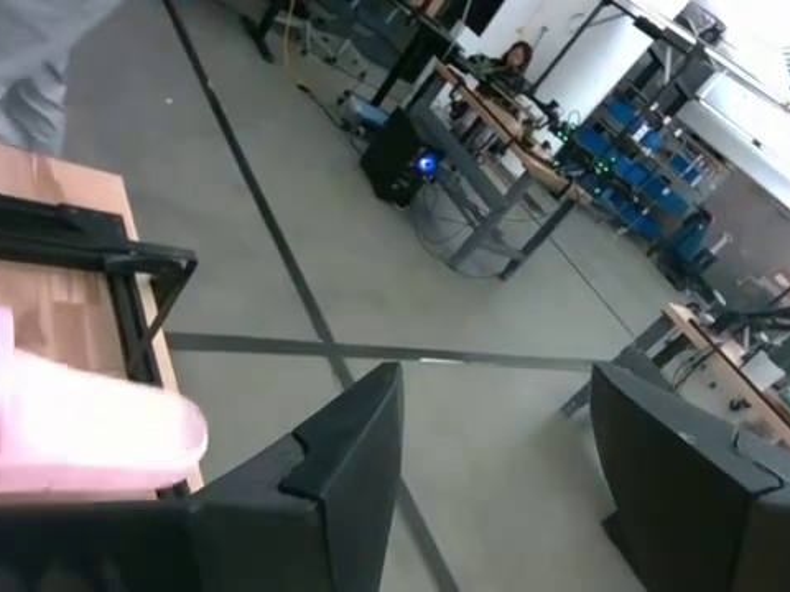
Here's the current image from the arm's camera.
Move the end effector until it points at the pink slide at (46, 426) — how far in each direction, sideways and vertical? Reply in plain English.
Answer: Shift 0.229 m to the left and 0.110 m down.
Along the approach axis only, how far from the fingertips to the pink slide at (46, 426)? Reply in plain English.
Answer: 0.144 m or so.
